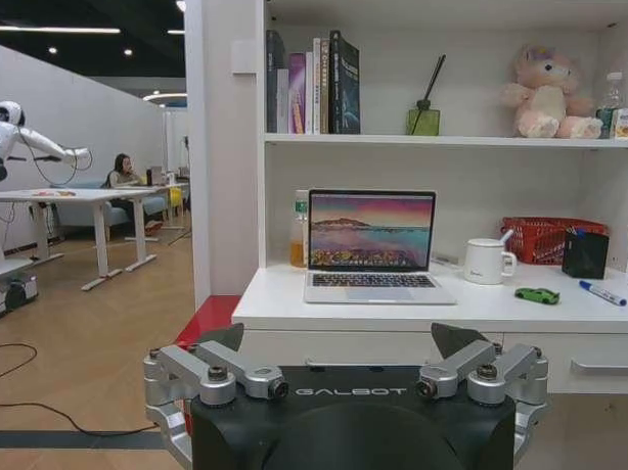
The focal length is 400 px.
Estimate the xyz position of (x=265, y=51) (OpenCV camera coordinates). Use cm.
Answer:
(-11.8, -44.6, 97.9)

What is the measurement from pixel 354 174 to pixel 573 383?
2.535ft

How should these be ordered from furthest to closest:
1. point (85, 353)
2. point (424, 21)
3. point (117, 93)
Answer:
point (117, 93), point (85, 353), point (424, 21)

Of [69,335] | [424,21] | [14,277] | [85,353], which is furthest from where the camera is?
[14,277]

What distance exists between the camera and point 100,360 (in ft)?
6.874

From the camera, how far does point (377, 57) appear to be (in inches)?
46.24

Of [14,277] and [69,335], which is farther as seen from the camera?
[14,277]

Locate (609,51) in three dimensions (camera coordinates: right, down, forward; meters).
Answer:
(0.832, -0.518, 1.123)

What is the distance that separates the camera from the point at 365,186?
1247mm

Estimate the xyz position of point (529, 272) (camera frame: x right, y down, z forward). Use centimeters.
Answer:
(56.5, 9.8, 104.5)

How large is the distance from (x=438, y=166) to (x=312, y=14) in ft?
1.847

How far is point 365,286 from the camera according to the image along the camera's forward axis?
87.4 centimetres

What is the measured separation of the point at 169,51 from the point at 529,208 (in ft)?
17.615

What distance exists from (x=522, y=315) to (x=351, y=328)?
32.1 cm

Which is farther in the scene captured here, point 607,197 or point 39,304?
point 39,304

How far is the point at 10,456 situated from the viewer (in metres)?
1.401

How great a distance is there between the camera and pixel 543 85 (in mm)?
1104

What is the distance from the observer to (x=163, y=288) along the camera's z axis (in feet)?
10.808

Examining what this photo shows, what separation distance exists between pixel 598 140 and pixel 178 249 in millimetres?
4415

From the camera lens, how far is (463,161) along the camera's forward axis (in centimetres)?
123.1

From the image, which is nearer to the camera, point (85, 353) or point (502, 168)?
point (502, 168)

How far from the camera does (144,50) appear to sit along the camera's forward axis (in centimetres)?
569.2

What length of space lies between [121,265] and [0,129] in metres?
1.597
